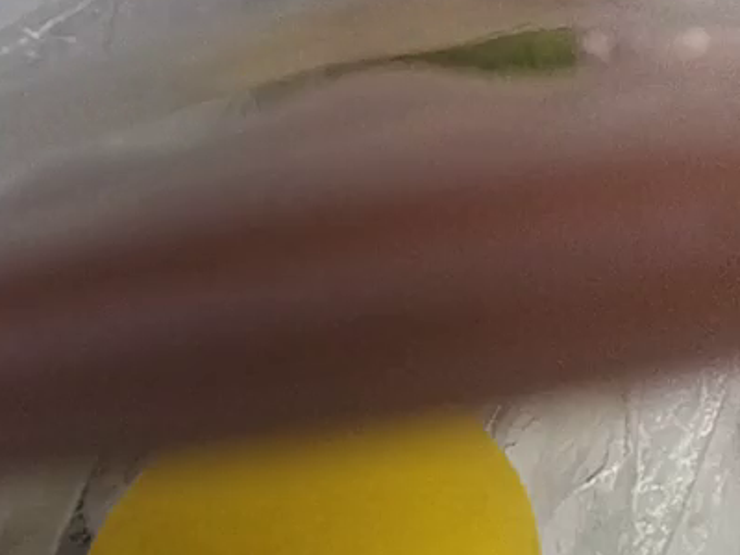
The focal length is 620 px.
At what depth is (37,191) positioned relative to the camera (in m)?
0.155

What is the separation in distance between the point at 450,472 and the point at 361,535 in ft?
0.052

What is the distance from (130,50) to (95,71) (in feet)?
0.046

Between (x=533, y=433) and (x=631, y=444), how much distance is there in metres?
0.048

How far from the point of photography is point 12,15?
166mm

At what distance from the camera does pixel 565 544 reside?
181mm

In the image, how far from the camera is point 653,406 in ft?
0.724

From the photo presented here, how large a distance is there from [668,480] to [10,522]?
0.717 feet

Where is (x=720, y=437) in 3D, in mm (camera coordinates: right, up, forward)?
(152, -66, 234)

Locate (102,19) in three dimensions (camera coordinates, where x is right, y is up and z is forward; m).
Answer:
(-0.086, 0.086, 0.180)

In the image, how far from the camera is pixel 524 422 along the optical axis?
7.53 inches

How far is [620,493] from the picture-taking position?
0.651ft

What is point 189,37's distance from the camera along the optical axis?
19.2cm

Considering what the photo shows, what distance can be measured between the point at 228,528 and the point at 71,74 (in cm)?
15.7

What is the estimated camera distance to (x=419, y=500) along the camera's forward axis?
0.233 feet

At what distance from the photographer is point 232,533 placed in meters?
0.065

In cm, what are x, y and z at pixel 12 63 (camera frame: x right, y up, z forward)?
(-10.7, 6.7, 16.1)
